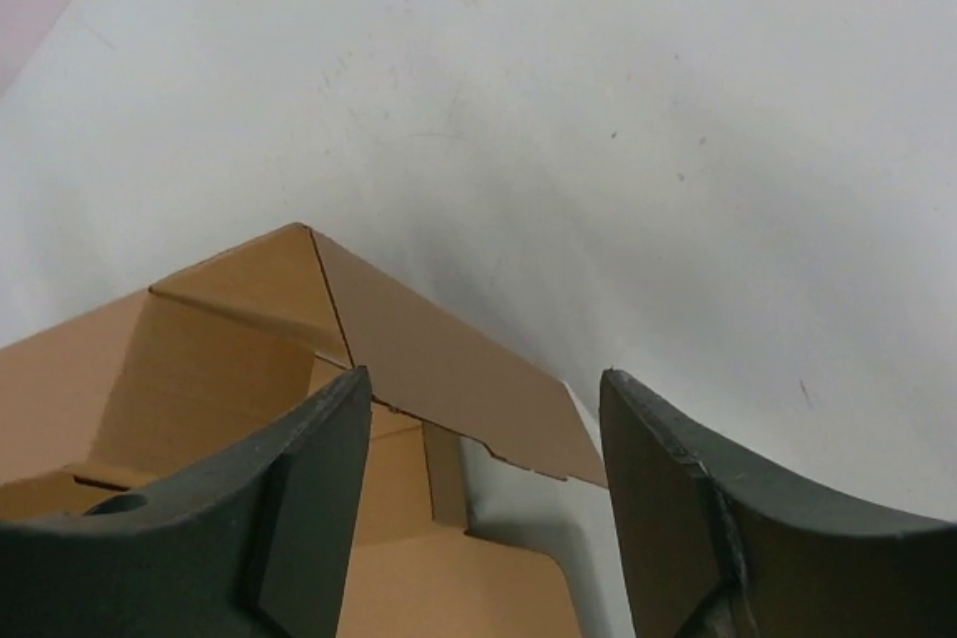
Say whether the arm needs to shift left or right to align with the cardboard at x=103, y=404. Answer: Left.
